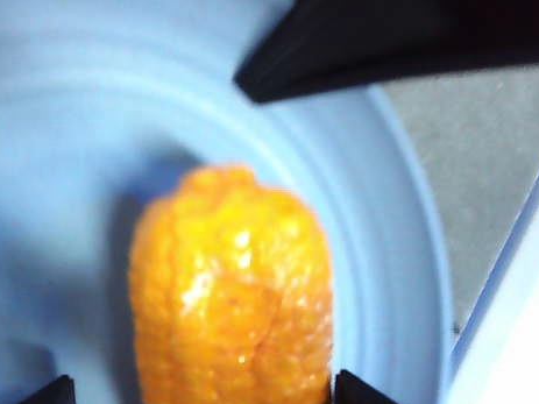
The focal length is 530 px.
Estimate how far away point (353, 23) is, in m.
0.133
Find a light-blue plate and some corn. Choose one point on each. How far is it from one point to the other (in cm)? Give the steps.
Light-blue plate: at (7, 117), depth ≈ 15.5 cm
Corn: at (229, 274), depth ≈ 11.2 cm
Difference across the image ≈ 7.8 cm
Depth difference = 15.5 − 11.2 = 4.3 cm
Total distance = √(difference across the image² + depth difference²) = √(7.8² + 4.3²) = 8.9 cm
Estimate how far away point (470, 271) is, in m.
0.301
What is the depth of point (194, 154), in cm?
17.5
